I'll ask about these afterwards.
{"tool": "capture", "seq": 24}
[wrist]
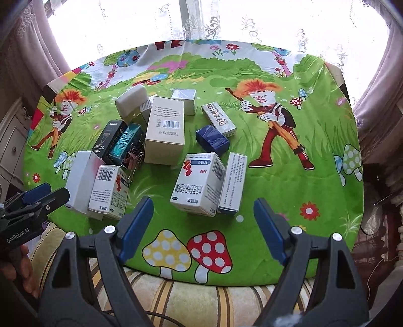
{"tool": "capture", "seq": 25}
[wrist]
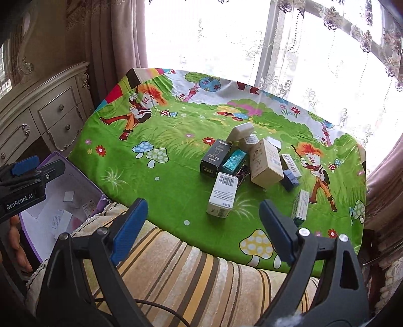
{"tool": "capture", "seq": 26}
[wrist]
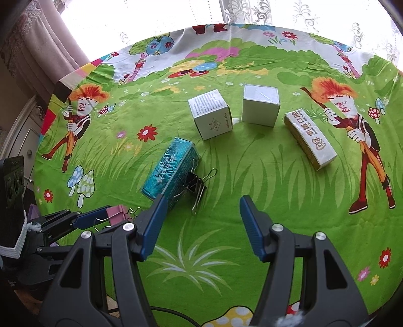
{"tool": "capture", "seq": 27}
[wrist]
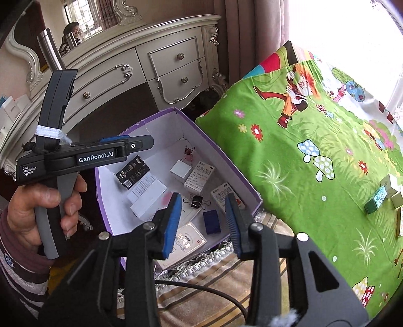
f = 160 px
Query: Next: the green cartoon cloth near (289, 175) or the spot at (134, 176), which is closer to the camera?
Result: It looks like the green cartoon cloth near (289, 175) is nearer.
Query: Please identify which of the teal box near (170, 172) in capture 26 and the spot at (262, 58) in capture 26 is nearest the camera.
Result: The teal box near (170, 172) in capture 26 is closer.
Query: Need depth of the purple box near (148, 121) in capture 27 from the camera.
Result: About 14.1 inches from the camera.
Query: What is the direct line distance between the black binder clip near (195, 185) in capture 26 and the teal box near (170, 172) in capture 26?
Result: I get 1.0 inches.
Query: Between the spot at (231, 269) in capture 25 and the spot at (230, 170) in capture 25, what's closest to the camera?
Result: The spot at (231, 269) in capture 25 is closer.
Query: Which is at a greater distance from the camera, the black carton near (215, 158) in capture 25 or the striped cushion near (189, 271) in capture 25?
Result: The black carton is further away.
